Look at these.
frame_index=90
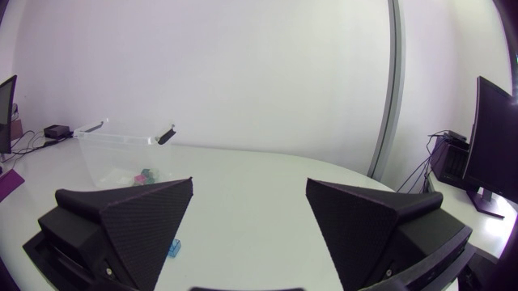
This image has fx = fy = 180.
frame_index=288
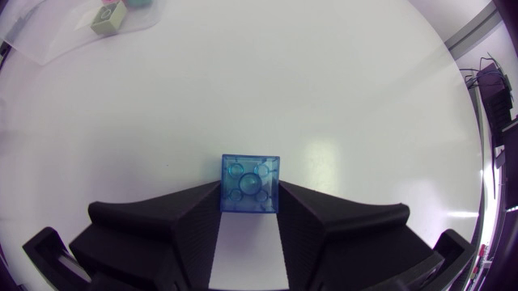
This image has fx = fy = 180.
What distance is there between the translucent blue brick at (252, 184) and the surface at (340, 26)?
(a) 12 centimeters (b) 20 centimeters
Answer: (b)
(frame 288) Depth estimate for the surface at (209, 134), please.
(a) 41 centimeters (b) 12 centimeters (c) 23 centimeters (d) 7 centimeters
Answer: (b)
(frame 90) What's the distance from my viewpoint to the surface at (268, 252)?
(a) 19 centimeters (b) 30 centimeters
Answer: (b)
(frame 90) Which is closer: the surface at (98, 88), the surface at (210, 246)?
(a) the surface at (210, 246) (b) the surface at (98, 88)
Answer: (a)
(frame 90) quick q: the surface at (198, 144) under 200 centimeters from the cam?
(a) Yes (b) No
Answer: (a)
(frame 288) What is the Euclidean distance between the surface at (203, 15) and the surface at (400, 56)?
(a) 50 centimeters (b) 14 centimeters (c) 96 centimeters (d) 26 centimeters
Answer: (d)
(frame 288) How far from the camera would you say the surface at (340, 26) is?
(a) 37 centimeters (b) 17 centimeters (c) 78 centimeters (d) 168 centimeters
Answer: (b)
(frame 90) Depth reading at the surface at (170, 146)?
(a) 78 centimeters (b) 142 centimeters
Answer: (a)
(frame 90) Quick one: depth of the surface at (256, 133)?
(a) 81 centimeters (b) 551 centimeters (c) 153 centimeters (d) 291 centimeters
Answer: (a)
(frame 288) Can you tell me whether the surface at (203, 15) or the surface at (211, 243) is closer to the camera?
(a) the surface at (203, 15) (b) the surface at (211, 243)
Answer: (b)
